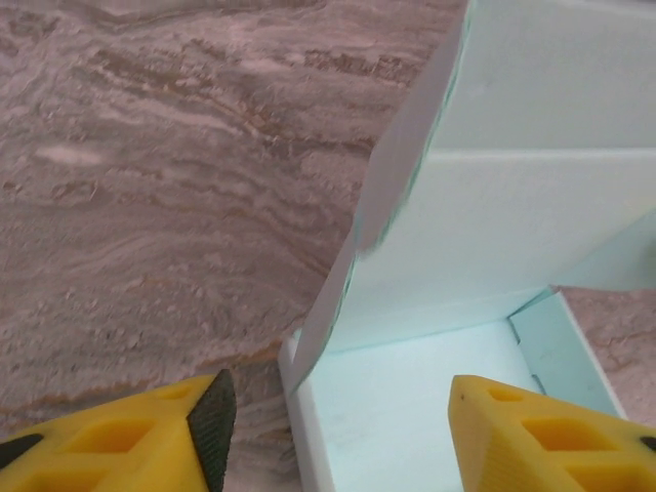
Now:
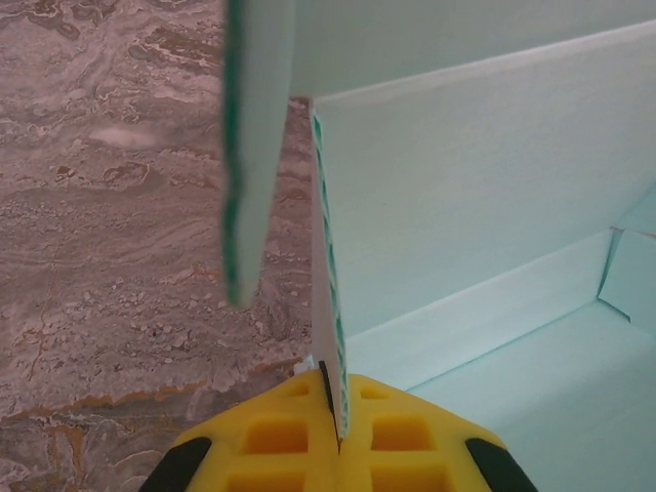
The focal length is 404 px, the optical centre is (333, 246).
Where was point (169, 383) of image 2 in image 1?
[124, 380]
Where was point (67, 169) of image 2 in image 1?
[13, 185]
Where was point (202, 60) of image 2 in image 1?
[145, 85]
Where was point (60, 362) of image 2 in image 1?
[17, 365]
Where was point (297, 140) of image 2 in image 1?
[236, 164]
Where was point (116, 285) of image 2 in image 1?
[69, 294]
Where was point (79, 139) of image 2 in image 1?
[24, 156]
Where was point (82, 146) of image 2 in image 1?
[28, 162]
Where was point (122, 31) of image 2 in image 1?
[64, 51]
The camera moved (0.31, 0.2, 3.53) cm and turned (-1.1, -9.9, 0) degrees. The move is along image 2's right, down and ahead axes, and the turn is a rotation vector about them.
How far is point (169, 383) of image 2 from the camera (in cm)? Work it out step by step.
Match in image 1: (124, 380)
Lens distortion: small
Corrected for the turn = (124, 380) rotated by (1.1, 9.9, 0) degrees = (207, 363)
Shift in x = 207 - 169 = 38 px
Pixels from centre = 207 - 333 = -126 px
Depth = (focal length * move right - pixels from centre * move ahead) / shift = (404 * 0.31 - (-126) * 3.53) / 38 = (125.24 - (-444.78)) / 38 = 570.02 / 38 = 15.0 cm
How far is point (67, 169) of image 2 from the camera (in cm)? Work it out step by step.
Match in image 1: (13, 185)
Lens distortion: small
Corrected for the turn = (13, 185) rotated by (1.1, 9.9, 0) degrees = (113, 184)
Shift in x = 113 - 67 = 46 px
Pixels from centre = 113 - 333 = -220 px
Depth = (focal length * move right - pixels from centre * move ahead) / shift = (404 * 0.31 - (-220) * 3.53) / 46 = (125.24 - (-776.6)) / 46 = 901.84 / 46 = 19.6 cm
